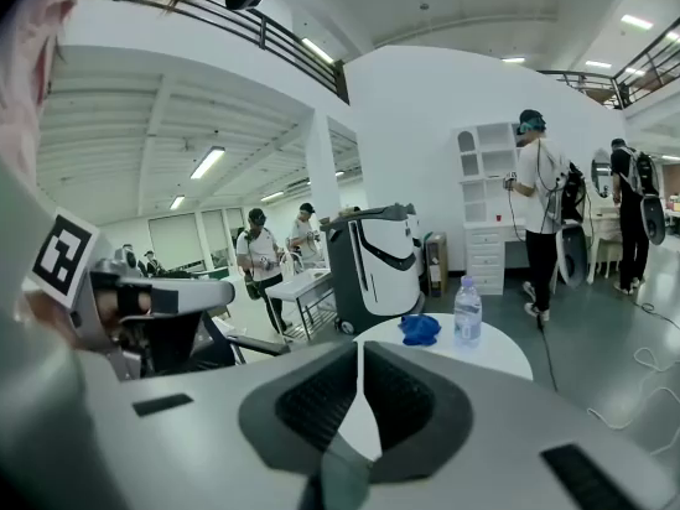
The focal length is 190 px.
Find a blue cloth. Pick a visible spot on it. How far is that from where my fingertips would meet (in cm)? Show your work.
Where the fingertips would meet: pixel (349, 337), depth: about 10.7 cm
Blue cloth: pixel (422, 328), depth: about 48.1 cm
Ahead = object depth - fingertip depth = 48.1 - 10.7 = 37.4 cm
Right of the fingertips: about 17.9 cm
Down from the fingertips: about 16.7 cm
Distance = sqrt(ahead^2 + right^2 + down^2) = sqrt(37.4^2 + 17.9^2 + 16.7^2) = 44.7 cm
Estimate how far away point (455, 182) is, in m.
2.050
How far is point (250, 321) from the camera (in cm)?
262.2
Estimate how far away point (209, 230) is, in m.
4.474
